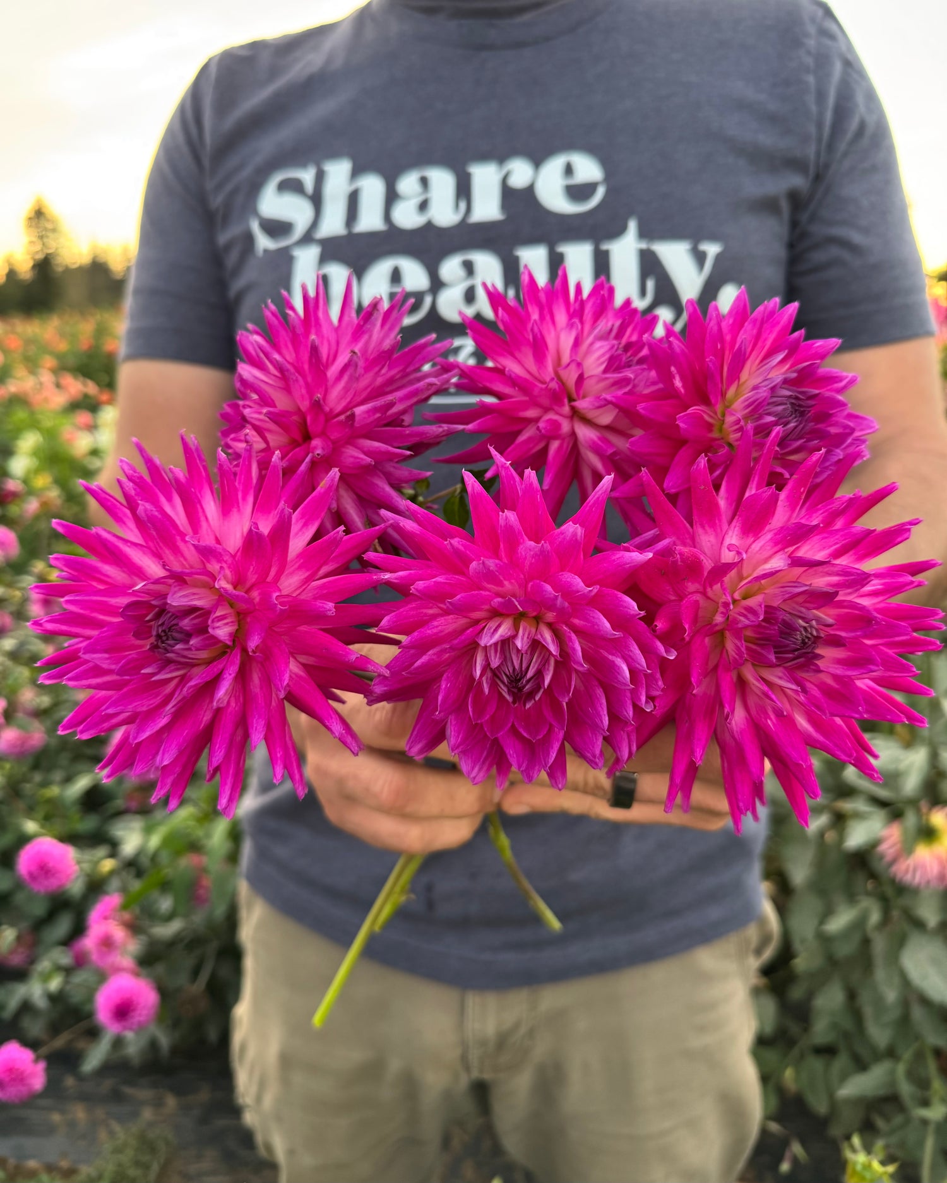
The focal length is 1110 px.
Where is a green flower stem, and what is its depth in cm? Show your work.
Position in the image: (363, 936)
Edge pixels: (314, 1026), (410, 854)
Apparent size = √((410 - 314)² + (1026 - 854)²) = 197 px
True size ≈ 9.5 cm
Distance = focal length × true size / apparent size = 1110 × 9.5 / 197 = 53.5 cm
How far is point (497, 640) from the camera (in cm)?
38.0
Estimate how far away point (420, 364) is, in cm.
44.4
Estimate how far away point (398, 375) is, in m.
0.437
